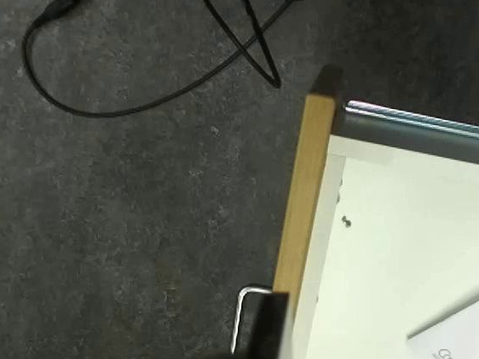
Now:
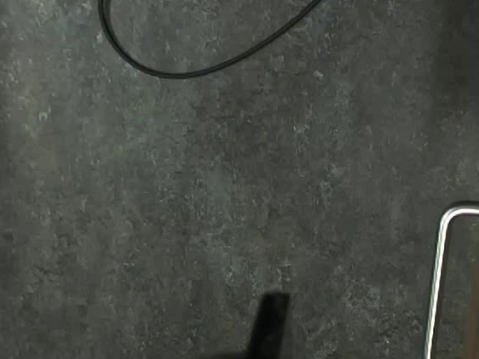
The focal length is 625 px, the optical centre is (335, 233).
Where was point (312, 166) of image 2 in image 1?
[203, 205]
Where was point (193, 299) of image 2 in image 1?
[83, 311]
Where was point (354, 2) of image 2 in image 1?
[249, 75]
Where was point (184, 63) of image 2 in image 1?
[96, 104]
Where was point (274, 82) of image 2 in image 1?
[175, 130]
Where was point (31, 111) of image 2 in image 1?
out of view
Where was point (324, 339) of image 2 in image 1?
[201, 356]
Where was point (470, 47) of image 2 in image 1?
hidden
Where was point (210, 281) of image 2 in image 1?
[101, 296]
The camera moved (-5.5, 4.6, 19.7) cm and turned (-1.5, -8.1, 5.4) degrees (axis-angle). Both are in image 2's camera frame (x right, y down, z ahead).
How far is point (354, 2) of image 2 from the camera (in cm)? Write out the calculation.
Match in image 1: (249, 75)
Lens distortion: small
Corrected for the turn = (249, 75) rotated by (1.5, 8.1, -5.4) degrees = (322, 64)
Parallax in y = 64 - 2 = 62 px
Pixels from centre = 64 - 233 = -169 px
Depth = (focal length × move down - pixels from centre × move ahead) / parallax = (625 × 4.6 - (-169) × 19.7) / 62 = (2875 - (-3329.3)) / 62 = 6204.3 / 62 = 100.1 cm
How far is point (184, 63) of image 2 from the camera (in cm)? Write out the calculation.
Match in image 1: (96, 104)
Lens distortion: small
Corrected for the turn = (96, 104) rotated by (1.5, 8.1, -5.4) degrees = (180, 111)
Parallax in y = 111 - 63 = 48 px
Pixels from centre = 111 - 233 = -122 px
Depth = (focal length × move down - pixels from centre × move ahead) / parallax = (625 × 4.6 - (-122) × 19.7) / 48 = (2875 - (-2403.4)) / 48 = 5278.4 / 48 = 110.0 cm
